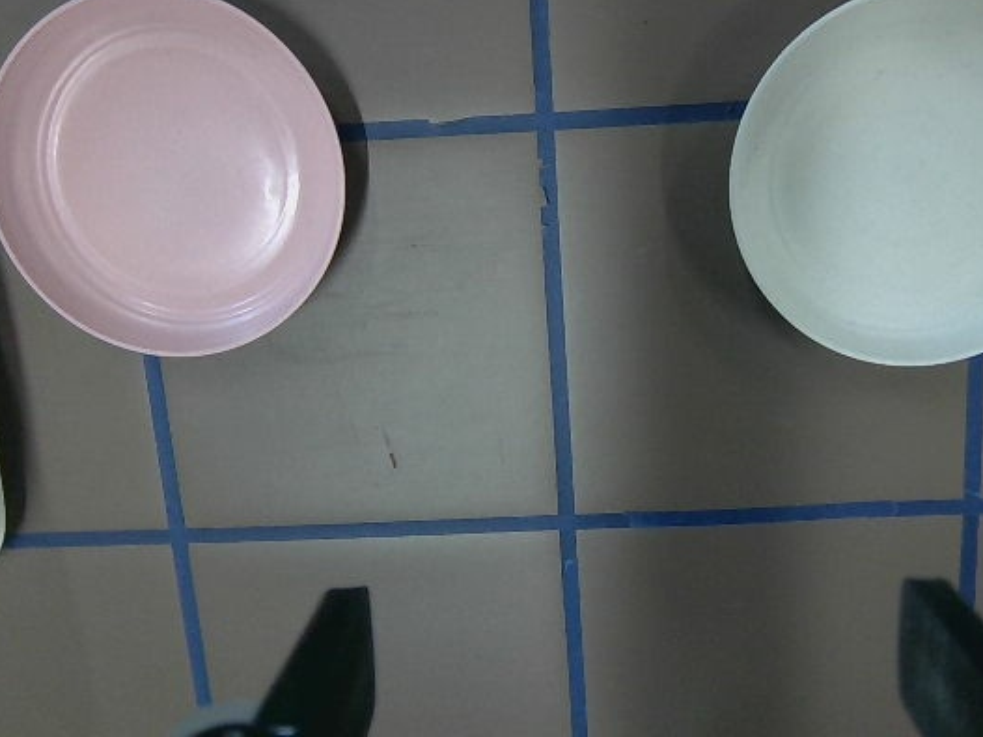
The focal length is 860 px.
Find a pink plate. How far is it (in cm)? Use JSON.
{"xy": [161, 157], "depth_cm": 48.2}
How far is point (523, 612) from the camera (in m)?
0.53
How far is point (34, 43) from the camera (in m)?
0.46
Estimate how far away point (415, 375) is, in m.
0.51
